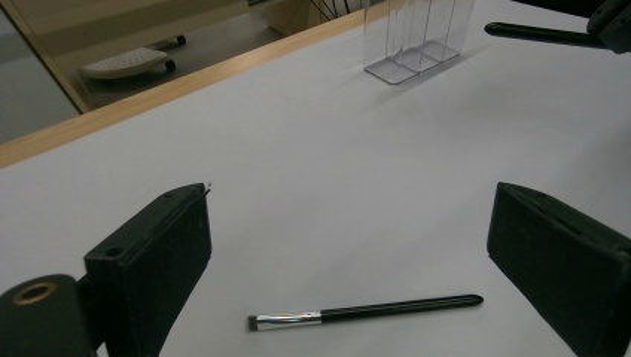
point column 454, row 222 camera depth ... 24.7 centimetres
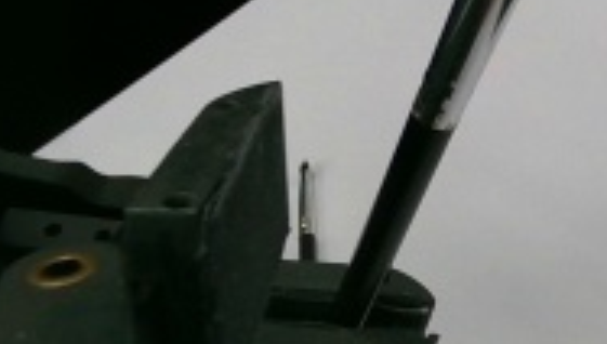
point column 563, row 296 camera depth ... 24.9 centimetres
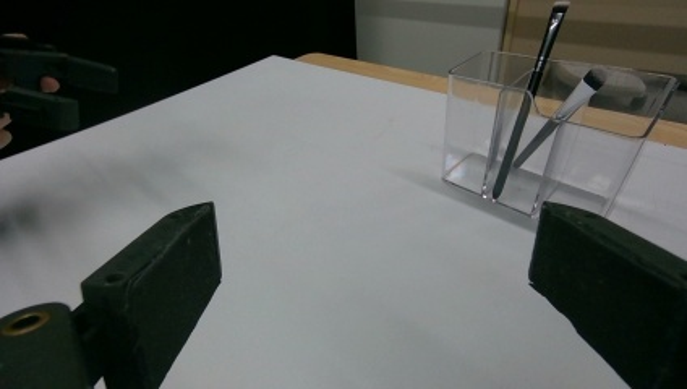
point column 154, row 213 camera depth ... 33.4 centimetres
